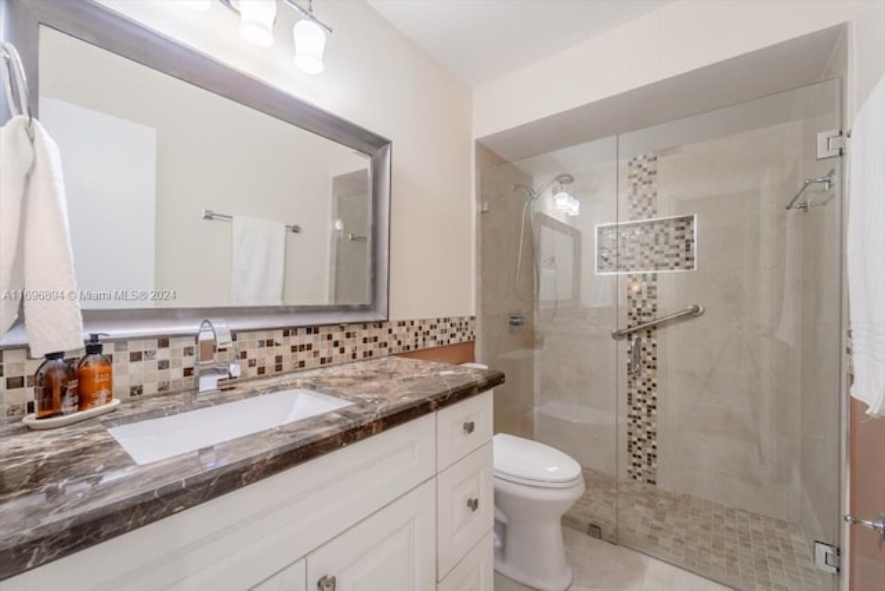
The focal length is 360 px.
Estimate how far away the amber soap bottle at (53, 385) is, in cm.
74.6
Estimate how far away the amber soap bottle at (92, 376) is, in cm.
79.9
